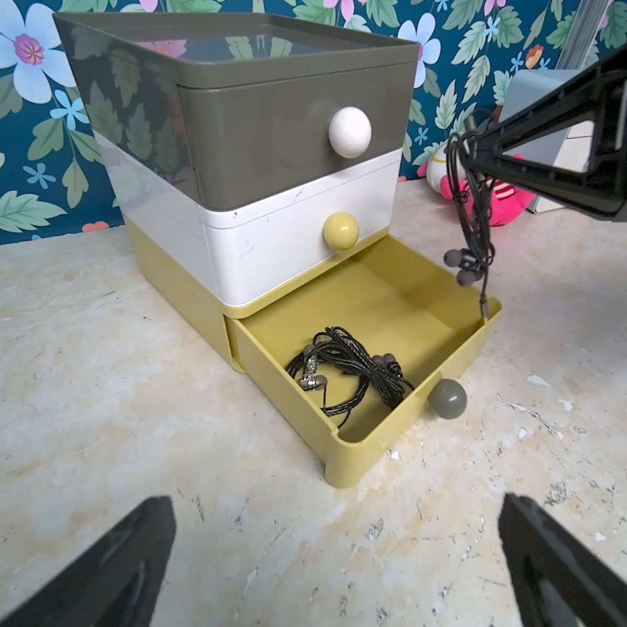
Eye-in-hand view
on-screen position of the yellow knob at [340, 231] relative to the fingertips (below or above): above
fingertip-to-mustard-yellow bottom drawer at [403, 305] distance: 29.7 cm
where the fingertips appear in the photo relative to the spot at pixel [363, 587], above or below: above
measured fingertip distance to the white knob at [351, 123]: 20.9 cm
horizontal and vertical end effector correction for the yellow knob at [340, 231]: 0.2 cm left / 1.9 cm up
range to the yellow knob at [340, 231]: 27.2 cm
